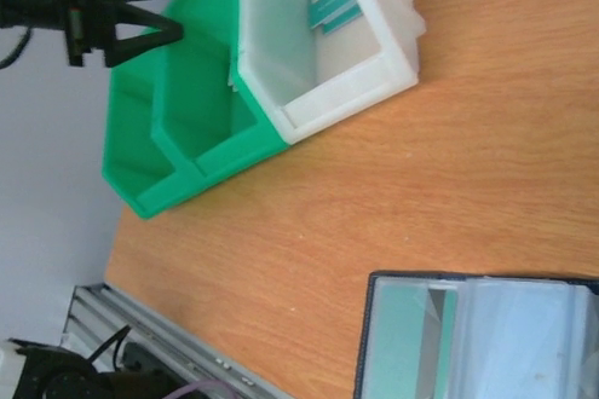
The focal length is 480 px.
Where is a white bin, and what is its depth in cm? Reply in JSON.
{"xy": [378, 61], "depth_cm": 30.9}
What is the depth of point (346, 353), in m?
0.348
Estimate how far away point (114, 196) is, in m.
0.710
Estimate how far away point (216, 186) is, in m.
0.500
